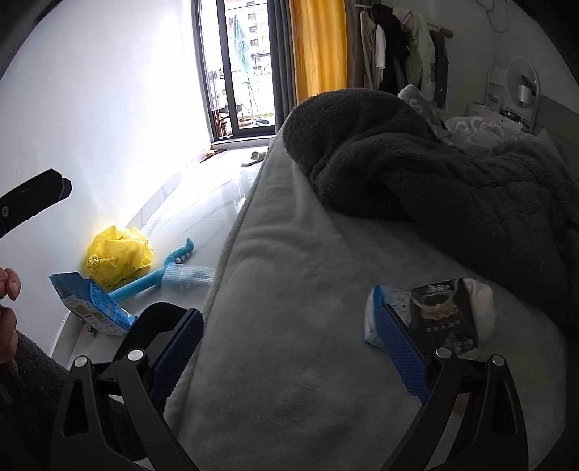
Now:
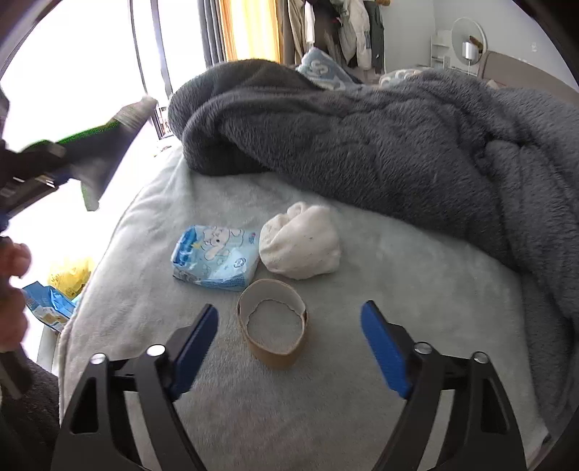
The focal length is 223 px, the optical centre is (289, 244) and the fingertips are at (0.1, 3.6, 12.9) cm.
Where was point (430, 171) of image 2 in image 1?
[540, 258]
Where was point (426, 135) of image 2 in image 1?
[538, 224]
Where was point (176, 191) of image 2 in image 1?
[320, 229]
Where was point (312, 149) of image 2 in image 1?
[467, 221]
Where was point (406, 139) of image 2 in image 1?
[524, 224]
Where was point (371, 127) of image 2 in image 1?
[502, 206]
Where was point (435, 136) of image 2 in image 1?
[543, 226]
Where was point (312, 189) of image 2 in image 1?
[455, 255]
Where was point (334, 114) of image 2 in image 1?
[473, 184]
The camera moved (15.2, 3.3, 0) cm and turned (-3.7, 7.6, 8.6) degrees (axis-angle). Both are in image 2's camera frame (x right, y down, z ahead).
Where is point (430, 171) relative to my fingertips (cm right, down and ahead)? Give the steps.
In image 1: (540, 258)
Lens distortion: too large to triangulate
Depth by eye ≈ 17.6 cm
Right of the camera ≈ 13.8 cm
Down from the camera ≈ -7.1 cm
From the fingertips = (right, down, depth) − fingertips = (13.8, -7.1, 17.6) − (0.1, 3.6, 12.9) = (13.7, -10.7, 4.7) cm
Between the fingers? no
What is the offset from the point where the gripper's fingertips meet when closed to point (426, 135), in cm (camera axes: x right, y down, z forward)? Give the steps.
In image 1: (538, 224)
Lens distortion: too large to triangulate
Depth by eye ≈ 18.6 cm
Right of the camera ≈ 14.8 cm
Down from the camera ≈ -11.8 cm
From the fingertips = (right, down, depth) − fingertips = (14.8, -11.8, 18.6) − (0.1, 3.6, 12.9) = (14.7, -15.4, 5.7) cm
Between the fingers? no
